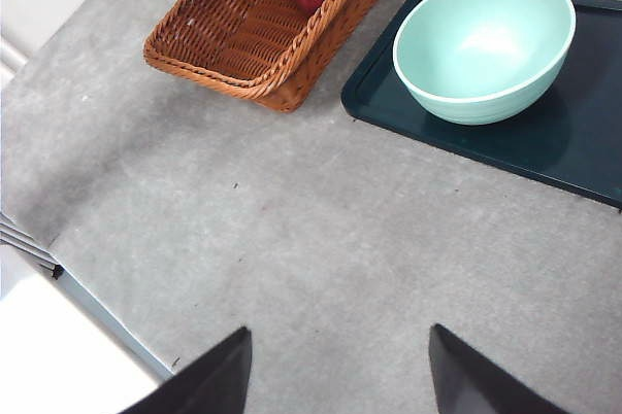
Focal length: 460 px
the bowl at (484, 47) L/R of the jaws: Right
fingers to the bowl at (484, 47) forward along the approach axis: 11.6 inches
